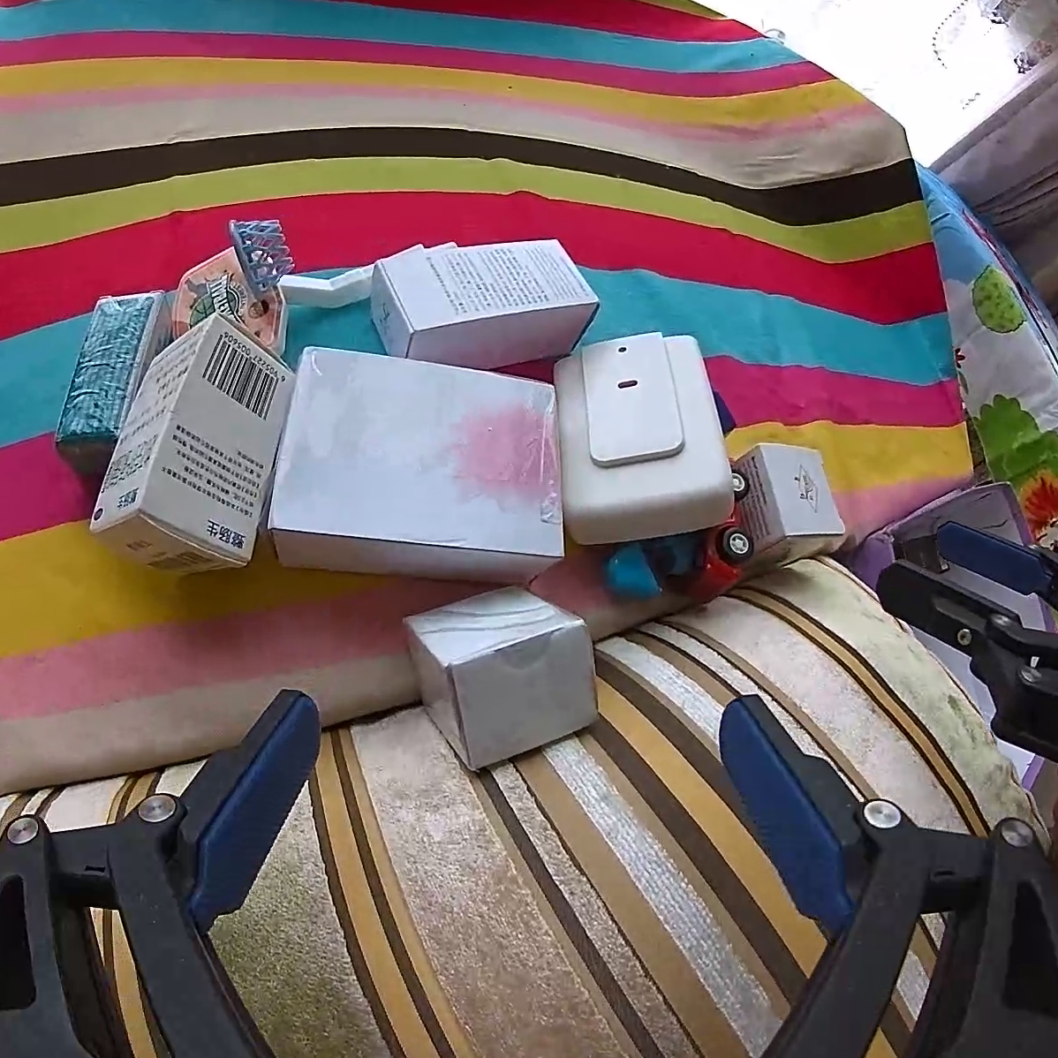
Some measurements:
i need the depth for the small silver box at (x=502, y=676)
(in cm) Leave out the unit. 13.4
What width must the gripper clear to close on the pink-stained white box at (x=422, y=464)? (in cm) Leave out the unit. 8.7
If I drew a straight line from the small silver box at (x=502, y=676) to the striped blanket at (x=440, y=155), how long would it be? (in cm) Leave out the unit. 31.5
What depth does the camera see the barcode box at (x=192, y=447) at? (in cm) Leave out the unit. 12.7
